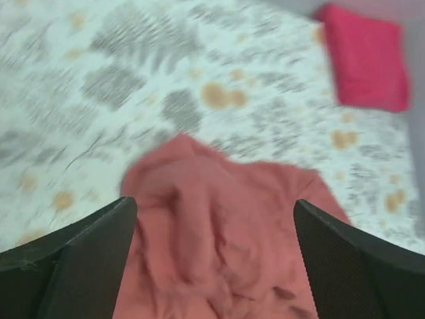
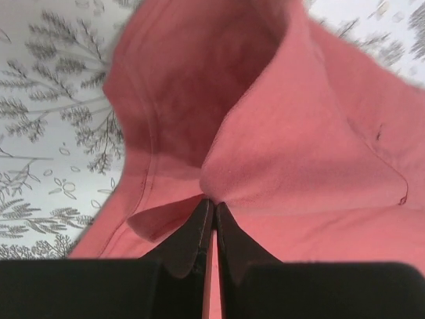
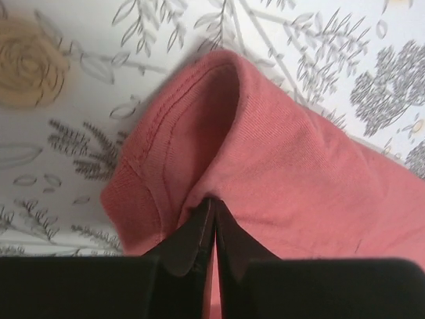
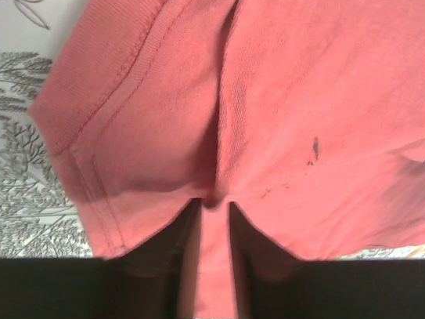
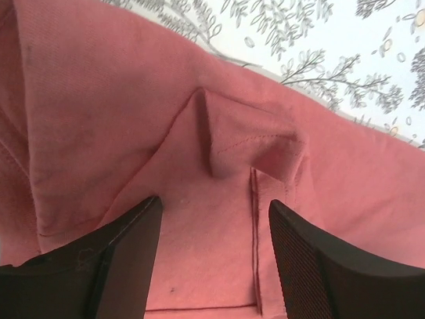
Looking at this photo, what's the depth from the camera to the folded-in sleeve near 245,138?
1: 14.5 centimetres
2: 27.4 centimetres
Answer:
1: 14.5 centimetres
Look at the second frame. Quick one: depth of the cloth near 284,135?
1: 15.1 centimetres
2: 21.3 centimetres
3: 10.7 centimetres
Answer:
2: 21.3 centimetres
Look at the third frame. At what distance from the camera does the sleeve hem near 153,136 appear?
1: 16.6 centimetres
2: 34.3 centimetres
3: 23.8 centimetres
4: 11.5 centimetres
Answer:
4: 11.5 centimetres
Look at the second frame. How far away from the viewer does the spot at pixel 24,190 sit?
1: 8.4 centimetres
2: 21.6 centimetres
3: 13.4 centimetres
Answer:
2: 21.6 centimetres
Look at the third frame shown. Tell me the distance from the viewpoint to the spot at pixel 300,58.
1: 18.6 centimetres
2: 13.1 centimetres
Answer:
2: 13.1 centimetres
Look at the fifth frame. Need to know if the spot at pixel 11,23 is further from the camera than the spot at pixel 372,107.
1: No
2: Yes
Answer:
1: No
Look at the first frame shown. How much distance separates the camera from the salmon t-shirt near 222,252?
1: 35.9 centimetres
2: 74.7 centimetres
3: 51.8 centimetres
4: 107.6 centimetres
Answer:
1: 35.9 centimetres
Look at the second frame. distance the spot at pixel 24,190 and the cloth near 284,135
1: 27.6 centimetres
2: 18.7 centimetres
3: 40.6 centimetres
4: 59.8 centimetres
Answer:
2: 18.7 centimetres
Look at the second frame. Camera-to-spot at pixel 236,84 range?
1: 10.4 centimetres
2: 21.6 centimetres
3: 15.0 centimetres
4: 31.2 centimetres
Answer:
2: 21.6 centimetres
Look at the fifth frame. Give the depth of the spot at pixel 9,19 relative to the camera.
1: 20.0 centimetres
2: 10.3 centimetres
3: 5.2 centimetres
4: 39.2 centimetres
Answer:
2: 10.3 centimetres
